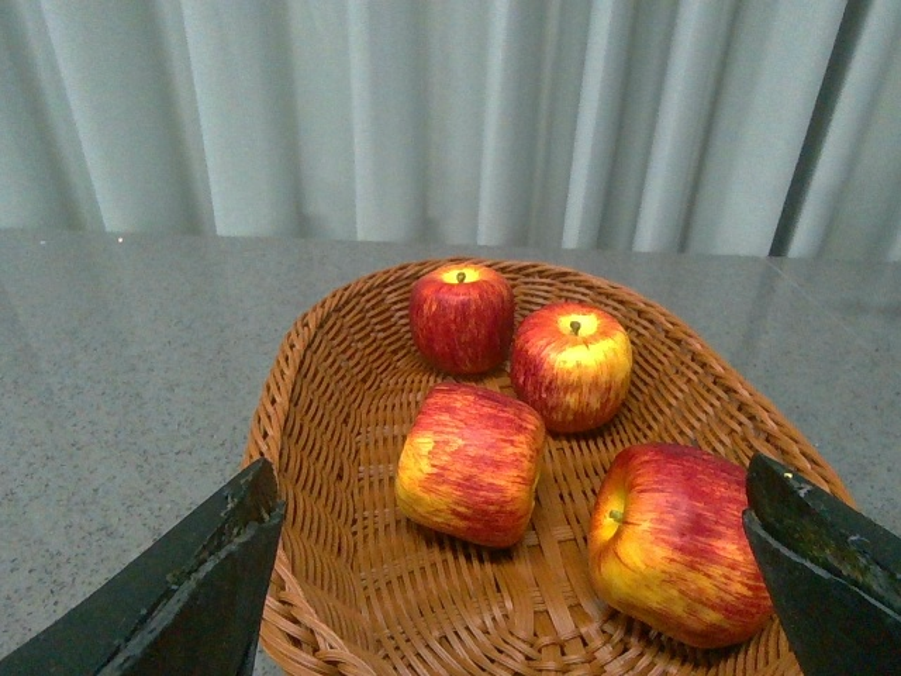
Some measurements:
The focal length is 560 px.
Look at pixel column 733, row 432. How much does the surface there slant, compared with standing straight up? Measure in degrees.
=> Approximately 24°
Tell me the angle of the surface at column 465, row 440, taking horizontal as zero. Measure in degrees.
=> Approximately 37°
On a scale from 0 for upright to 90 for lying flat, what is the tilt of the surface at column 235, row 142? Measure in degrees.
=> Approximately 3°
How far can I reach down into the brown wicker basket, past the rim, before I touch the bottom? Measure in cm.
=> Approximately 6 centimetres
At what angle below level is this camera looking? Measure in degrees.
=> Approximately 29°
